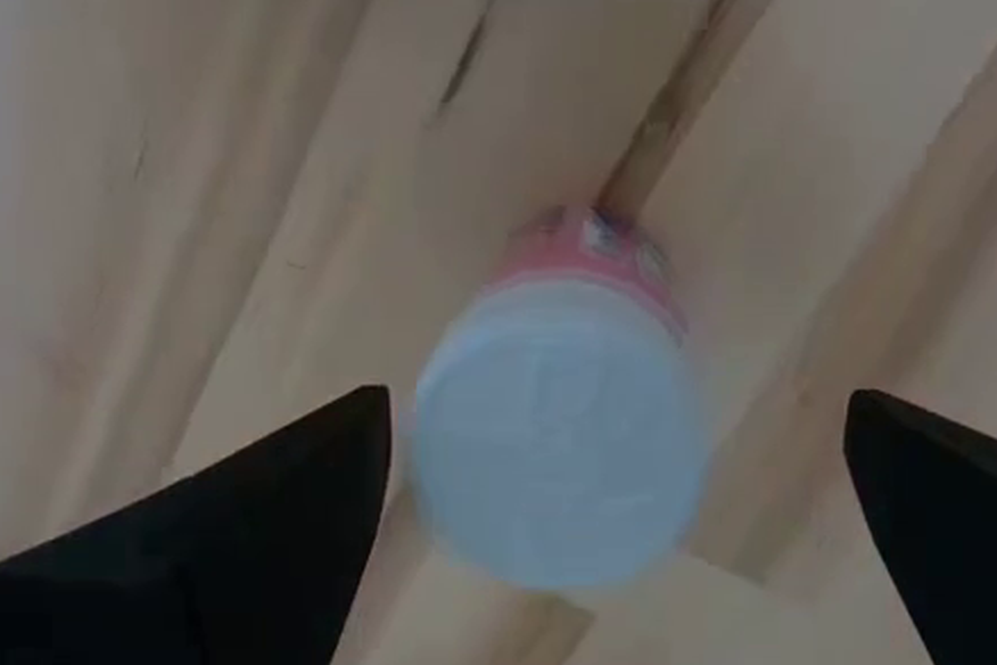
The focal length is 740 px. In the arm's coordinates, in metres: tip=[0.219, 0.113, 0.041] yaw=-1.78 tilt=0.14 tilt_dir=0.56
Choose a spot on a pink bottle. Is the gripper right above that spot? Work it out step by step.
Pink bottle: pixel (567, 424)
Where the gripper would land: (635, 430)
Gap right in the image ~ -0.007 m
Gap up in the image ~ 0.010 m
Image right, in the arm's axes = (cos(yaw), sin(yaw)) = (cos(-1.78), sin(-1.78)) = (-0.208, -0.978)
Image up, in the arm's axes = (-sin(yaw), cos(yaw)) = (0.978, -0.208)
Move = gap right * image right + gap up * image up = -0.007 * (-0.208, -0.978) + 0.010 * (0.978, -0.208) = (0.011, 0.005) m
New position = tip + move = (0.219, 0.113) + (0.011, 0.005) = (0.230, 0.118) m
Length of the move = sqrt(0.011**2 + 0.005**2) = 0.012 m
Lined up (within 0.02 m)? 0.012 < 0.02, so yes
